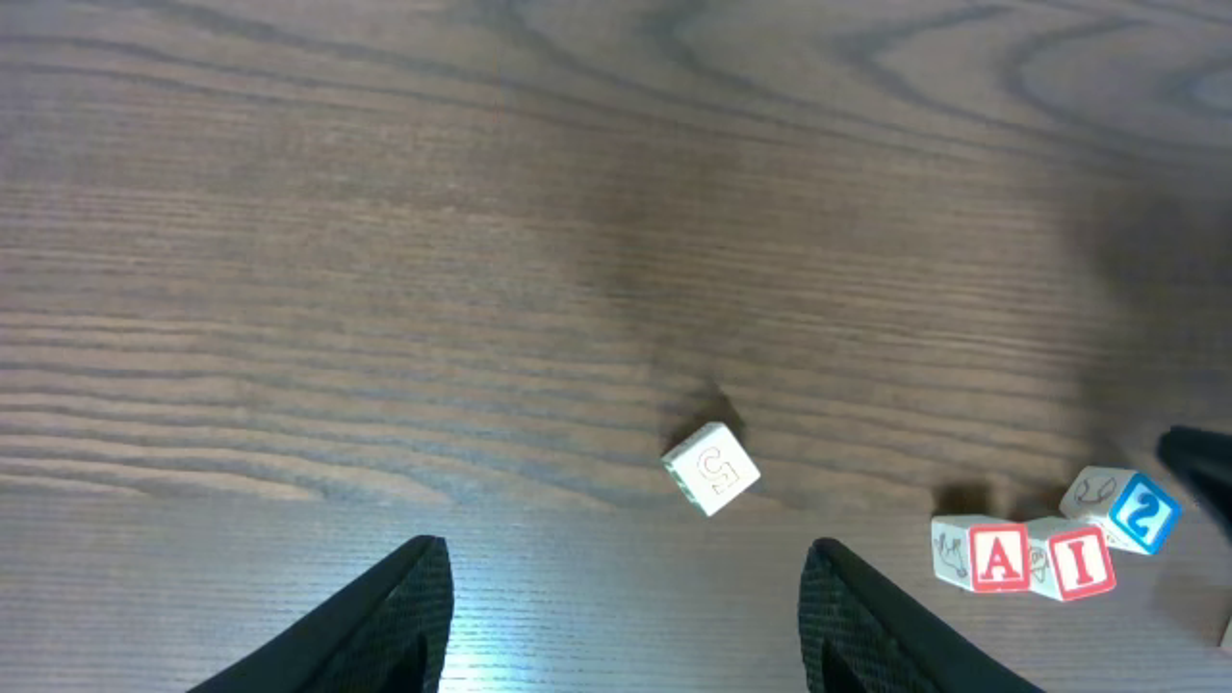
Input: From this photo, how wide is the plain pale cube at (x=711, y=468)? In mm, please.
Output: Around 33mm.
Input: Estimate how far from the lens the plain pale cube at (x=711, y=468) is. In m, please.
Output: Around 0.279m.
